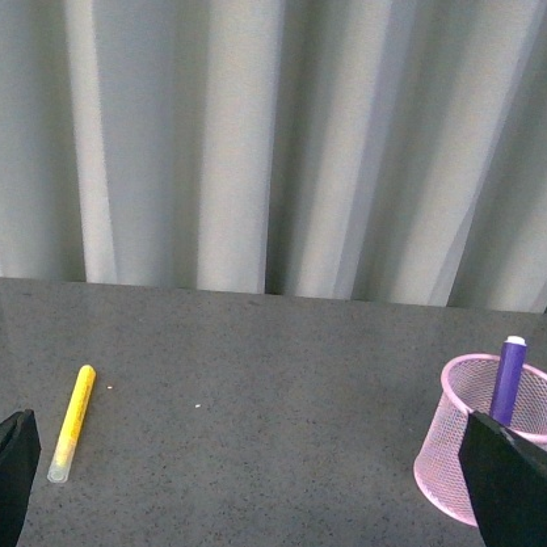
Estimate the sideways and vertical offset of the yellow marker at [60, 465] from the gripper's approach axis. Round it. 11 centimeters left / 23 centimeters down.
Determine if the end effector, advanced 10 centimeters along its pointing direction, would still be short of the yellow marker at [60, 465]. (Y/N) Y.
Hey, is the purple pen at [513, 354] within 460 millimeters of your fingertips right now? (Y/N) Y.
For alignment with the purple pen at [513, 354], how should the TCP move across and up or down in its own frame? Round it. 22 centimeters right / 14 centimeters down.
